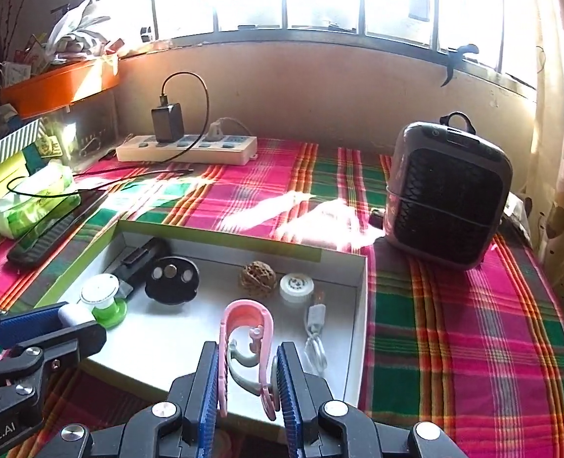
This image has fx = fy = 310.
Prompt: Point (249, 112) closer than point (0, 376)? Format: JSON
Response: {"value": false}

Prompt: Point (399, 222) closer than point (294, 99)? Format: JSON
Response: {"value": true}

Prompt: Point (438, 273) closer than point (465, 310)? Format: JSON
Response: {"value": false}

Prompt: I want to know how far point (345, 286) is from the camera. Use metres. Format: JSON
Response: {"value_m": 0.255}

